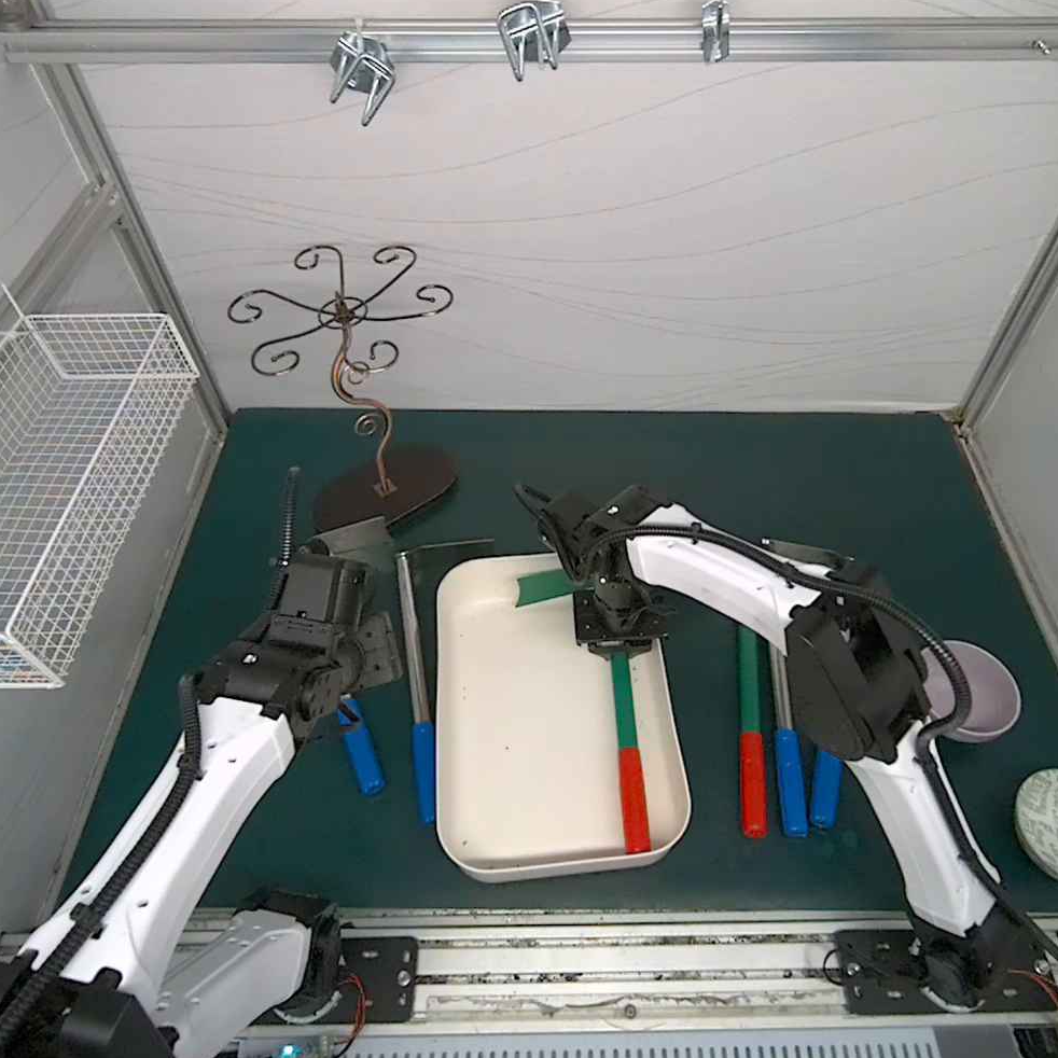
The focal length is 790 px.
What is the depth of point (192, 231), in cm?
100.7
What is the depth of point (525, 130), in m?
0.93
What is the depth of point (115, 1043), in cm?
37.5
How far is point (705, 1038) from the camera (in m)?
0.73
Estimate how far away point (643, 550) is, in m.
0.69
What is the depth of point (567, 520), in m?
0.80
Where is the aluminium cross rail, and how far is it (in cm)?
(21, 41), 78.6 cm
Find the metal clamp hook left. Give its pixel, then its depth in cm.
(365, 64), 77.9 cm
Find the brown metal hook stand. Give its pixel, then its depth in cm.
(389, 487), 112.1 cm
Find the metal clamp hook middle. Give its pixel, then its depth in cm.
(532, 31), 78.3 cm
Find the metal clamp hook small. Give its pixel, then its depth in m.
(715, 39), 0.793 m
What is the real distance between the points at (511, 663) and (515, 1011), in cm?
36.0
